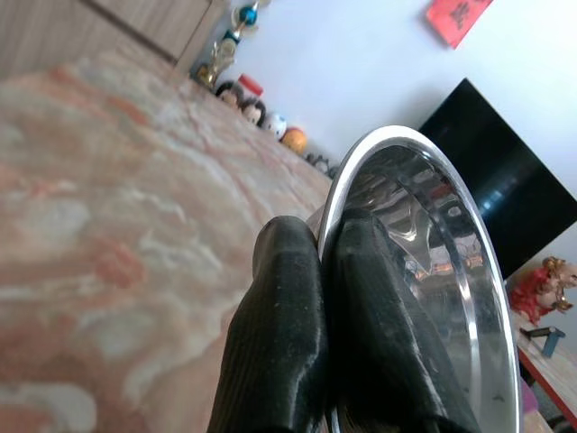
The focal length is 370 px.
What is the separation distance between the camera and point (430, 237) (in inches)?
7.36

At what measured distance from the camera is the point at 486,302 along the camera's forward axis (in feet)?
0.621

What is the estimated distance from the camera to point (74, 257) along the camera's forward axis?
0.239 m

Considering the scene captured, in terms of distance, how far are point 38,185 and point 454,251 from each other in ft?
0.933

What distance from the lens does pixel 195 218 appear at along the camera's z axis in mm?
371

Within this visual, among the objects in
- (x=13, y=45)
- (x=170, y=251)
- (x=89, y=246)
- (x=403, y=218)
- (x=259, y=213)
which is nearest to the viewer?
(x=403, y=218)

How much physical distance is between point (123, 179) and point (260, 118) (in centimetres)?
114.3

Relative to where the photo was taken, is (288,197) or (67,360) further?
(288,197)

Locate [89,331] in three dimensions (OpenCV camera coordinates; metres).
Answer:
(-0.115, 0.065, 0.206)

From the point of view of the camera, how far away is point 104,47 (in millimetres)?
848

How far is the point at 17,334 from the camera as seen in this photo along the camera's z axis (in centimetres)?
18.1

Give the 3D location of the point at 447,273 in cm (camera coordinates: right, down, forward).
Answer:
(8.2, 3.0, 19.3)

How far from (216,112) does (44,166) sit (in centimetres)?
48.9

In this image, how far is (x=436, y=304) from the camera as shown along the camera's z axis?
0.189 m

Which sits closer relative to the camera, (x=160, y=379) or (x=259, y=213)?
(x=160, y=379)

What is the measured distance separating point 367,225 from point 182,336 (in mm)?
202

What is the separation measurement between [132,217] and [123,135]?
0.147 m

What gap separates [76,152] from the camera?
327 millimetres

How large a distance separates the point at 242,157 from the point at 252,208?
165mm

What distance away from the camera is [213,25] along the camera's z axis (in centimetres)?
88.8

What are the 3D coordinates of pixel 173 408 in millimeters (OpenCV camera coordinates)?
(-67, 107, 204)

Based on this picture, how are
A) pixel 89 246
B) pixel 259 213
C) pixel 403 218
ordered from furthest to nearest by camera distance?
pixel 259 213 > pixel 89 246 > pixel 403 218

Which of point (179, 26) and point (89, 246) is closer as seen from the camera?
point (89, 246)
